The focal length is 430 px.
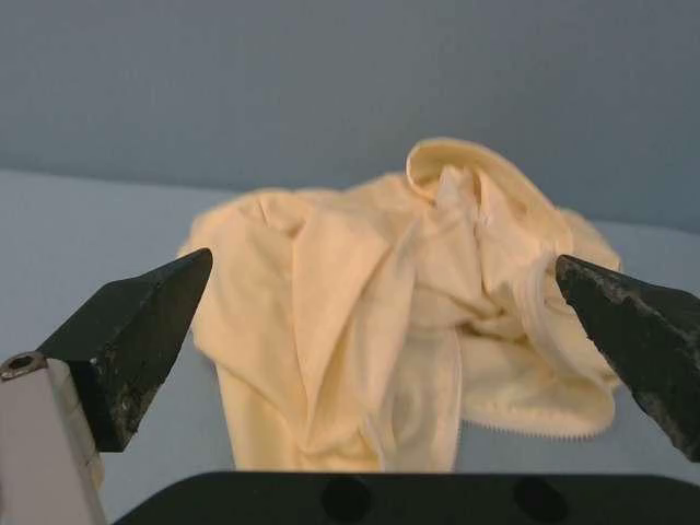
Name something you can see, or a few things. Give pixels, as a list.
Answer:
- garment (361,307)

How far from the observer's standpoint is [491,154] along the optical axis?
0.378 meters
